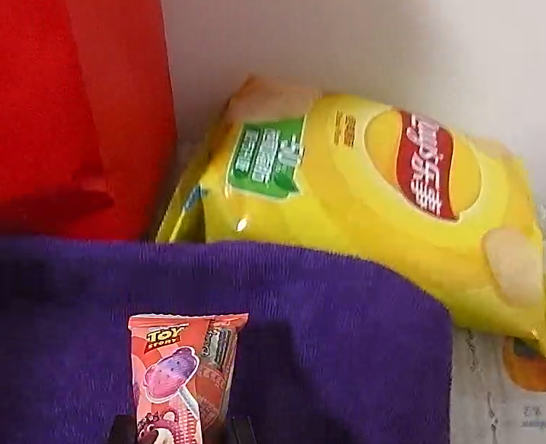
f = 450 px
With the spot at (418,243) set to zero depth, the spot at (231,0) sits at 3.5 cm.
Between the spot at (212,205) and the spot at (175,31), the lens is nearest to the spot at (212,205).
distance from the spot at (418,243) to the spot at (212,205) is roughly 8.3 cm
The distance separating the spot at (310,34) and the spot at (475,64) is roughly 9.6 cm.
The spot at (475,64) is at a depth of 23.1 cm.
